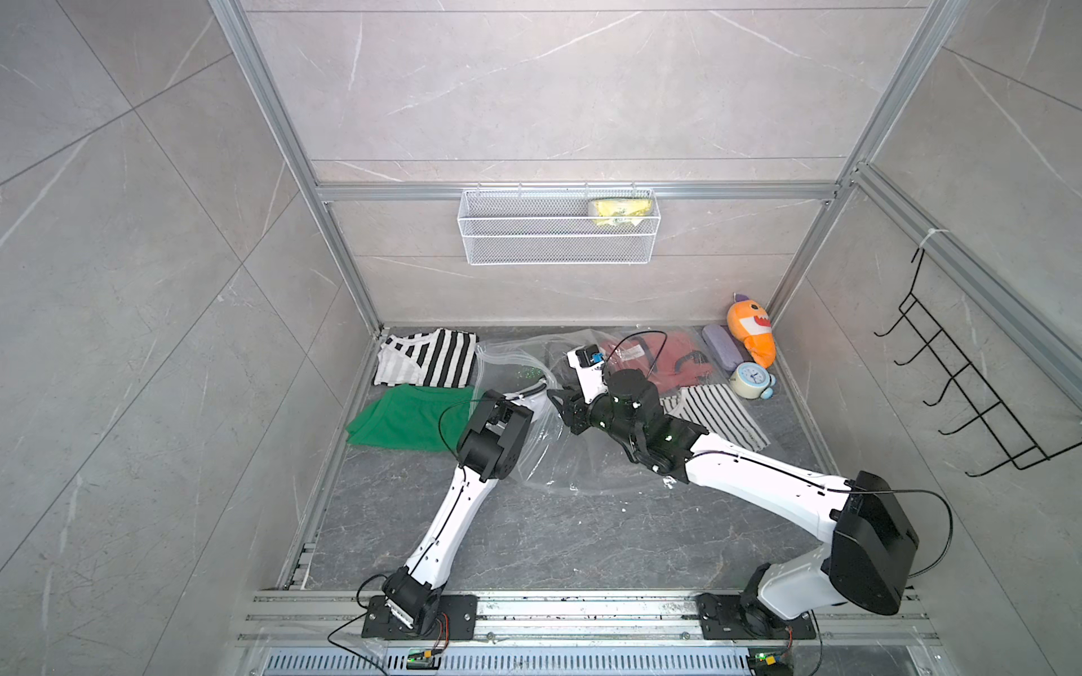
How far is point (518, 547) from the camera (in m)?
0.83
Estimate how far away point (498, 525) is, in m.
0.86
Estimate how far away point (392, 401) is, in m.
1.03
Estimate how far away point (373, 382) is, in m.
1.09
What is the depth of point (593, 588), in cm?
78.4
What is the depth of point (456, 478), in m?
0.68
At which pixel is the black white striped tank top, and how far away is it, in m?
(442, 356), 1.143 m
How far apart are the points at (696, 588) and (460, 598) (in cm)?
45.0
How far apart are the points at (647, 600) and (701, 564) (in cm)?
13.2
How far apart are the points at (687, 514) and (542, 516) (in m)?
0.31
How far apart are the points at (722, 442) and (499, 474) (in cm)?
34.2
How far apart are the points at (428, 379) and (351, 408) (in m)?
0.22
